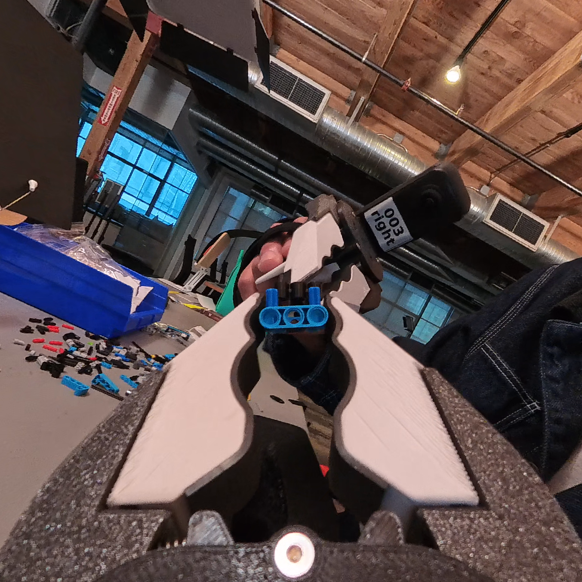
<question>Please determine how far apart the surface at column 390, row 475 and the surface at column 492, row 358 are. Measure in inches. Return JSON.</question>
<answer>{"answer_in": 13.8}</answer>
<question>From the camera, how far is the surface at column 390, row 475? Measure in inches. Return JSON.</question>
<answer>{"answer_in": 2.5}</answer>
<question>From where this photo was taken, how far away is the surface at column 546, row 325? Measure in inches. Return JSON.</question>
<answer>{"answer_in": 12.8}</answer>
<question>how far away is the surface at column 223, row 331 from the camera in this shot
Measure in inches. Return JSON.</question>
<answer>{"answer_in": 4.2}</answer>
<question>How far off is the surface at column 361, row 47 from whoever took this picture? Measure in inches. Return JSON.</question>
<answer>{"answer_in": 143.3}</answer>
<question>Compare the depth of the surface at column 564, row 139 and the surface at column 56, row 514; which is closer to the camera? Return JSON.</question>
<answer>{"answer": "surface at column 56, row 514"}</answer>
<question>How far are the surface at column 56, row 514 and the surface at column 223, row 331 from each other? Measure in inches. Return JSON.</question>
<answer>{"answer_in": 2.4}</answer>
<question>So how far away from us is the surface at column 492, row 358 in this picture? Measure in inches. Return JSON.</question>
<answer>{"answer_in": 13.9}</answer>
